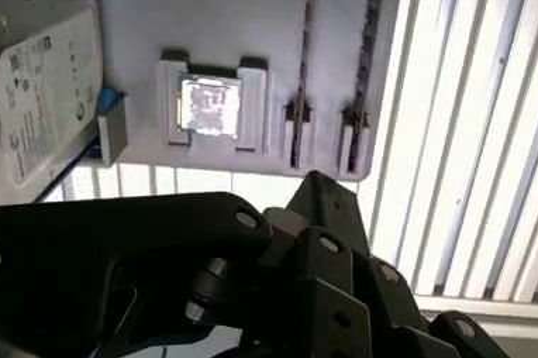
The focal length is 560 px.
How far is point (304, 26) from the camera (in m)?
0.322
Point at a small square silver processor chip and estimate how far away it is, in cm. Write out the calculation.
Position in the image: (210, 97)
Edges: (180, 103), (239, 108)
Size in pixels = sqrt((239 - 180)^2 + (108 - 103)^2) = 59 px
True size: about 3.6 cm
Depth = focal length * true size / size in pixels = 560 * 3.6 / 59 = 34.2 cm
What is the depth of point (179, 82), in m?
0.331
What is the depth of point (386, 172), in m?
0.381
